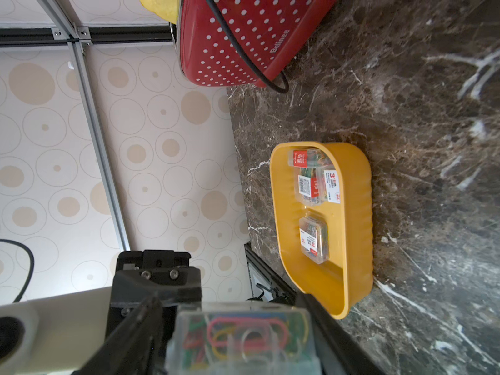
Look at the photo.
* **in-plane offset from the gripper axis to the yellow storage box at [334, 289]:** Right: 17.4 cm and down: 21.0 cm.
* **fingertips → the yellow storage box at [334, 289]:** 32.6 cm.
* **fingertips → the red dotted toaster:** 31.5 cm.
